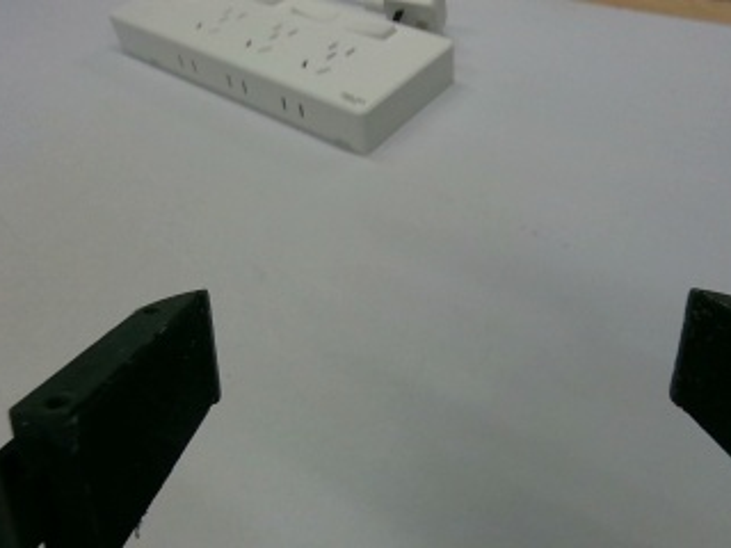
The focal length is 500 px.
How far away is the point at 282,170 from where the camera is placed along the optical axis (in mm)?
254

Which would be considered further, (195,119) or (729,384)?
(195,119)

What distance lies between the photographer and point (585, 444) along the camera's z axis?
15.5 cm

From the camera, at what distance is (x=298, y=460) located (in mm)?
162

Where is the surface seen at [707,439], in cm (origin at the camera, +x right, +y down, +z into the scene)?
(11.0, 5.3, 15.2)

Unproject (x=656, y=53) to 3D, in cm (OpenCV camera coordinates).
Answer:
(18.3, -13.9, 29.8)

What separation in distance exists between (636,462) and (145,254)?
0.208 m

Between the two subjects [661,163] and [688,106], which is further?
[688,106]

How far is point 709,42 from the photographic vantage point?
11.92 inches

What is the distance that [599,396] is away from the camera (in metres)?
0.164

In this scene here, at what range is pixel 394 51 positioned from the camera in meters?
0.271

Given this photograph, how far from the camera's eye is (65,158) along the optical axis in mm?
276

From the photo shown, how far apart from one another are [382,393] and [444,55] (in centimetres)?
19.4

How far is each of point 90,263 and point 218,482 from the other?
0.121m

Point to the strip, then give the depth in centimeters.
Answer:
[293, 58], 27.5 centimeters

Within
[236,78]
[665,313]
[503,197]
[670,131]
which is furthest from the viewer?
[236,78]

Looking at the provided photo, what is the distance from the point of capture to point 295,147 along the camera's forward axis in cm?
26.5

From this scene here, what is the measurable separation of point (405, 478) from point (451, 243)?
0.100m
